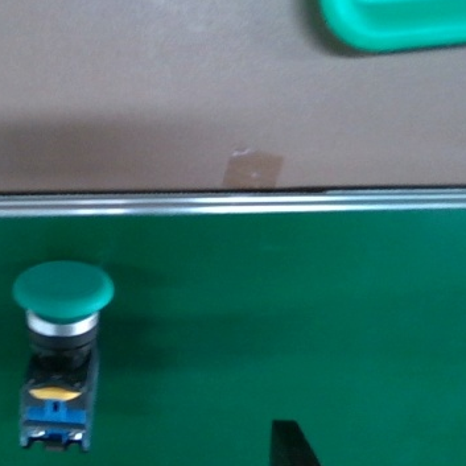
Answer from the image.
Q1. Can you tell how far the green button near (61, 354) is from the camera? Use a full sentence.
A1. The distance from the camera to the green button near (61, 354) is 0.209 m.

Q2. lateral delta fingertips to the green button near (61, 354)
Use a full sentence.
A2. The left/right gap between the gripper fingers and the green button near (61, 354) measures 0.029 m to the left.

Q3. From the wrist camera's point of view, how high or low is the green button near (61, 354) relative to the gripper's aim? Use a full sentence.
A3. In the eye-in-hand camera, the up/down gap between the gripper's aim and the green button near (61, 354) is 0.011 m up.

